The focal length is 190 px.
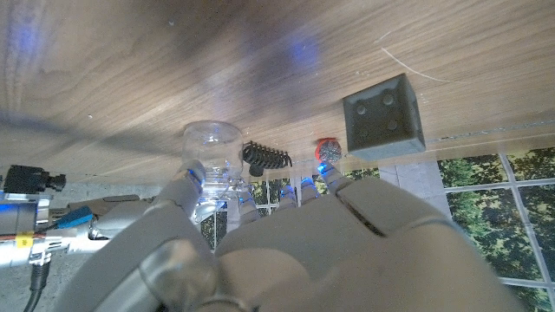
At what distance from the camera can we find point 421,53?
0.455 ft

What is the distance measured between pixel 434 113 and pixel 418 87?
8.5 cm

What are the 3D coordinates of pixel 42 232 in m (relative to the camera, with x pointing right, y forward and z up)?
(-0.234, 0.197, -0.067)

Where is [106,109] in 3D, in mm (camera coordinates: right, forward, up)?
(-173, 201, 49)

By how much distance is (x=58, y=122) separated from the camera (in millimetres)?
226

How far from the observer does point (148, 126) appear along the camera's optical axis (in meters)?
0.246

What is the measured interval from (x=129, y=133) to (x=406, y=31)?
1.036 feet

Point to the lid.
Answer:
(215, 197)

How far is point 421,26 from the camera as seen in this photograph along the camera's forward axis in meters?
0.117

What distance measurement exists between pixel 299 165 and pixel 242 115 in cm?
34.0

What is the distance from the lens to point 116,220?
222 mm

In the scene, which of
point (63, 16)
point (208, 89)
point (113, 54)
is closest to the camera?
point (63, 16)

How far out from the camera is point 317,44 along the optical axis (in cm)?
12.7

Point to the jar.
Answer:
(212,139)

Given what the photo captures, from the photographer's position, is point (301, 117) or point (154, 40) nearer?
point (154, 40)

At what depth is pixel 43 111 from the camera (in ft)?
0.657

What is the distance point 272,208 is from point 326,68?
727mm

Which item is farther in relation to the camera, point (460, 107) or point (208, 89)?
point (460, 107)

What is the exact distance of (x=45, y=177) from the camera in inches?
8.24
